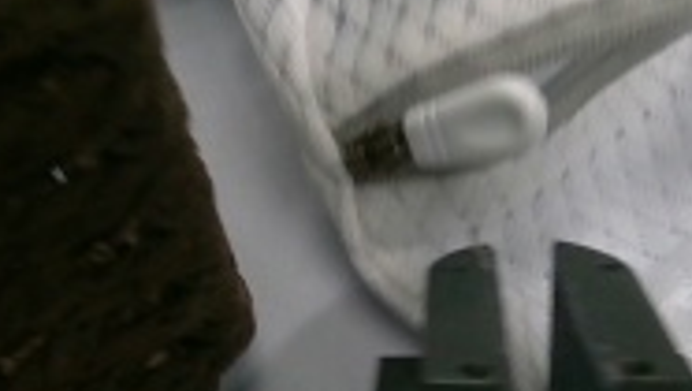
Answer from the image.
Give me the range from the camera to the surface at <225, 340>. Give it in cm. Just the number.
10.9
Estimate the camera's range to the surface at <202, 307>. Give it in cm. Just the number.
10.0
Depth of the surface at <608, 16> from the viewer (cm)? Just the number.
13.6
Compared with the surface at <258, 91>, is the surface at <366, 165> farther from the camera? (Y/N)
N
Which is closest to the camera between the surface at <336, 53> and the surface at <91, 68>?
surface at <91, 68>
